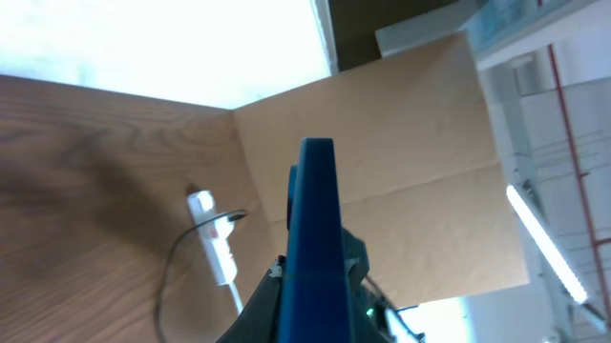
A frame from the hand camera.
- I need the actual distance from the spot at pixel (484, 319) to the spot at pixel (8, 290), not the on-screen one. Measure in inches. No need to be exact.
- Approx. 171 inches.
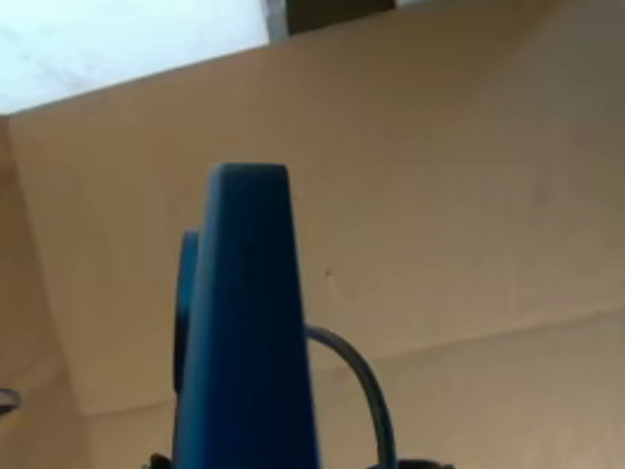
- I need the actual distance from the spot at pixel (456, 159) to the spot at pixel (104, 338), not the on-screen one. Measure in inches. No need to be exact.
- Approx. 19 inches.
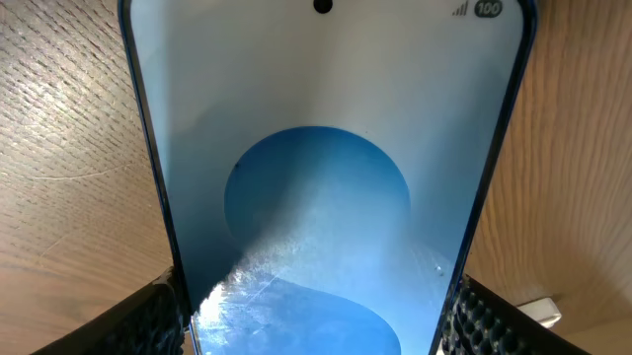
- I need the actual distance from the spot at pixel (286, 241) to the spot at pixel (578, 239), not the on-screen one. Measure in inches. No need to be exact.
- Approx. 14 inches.
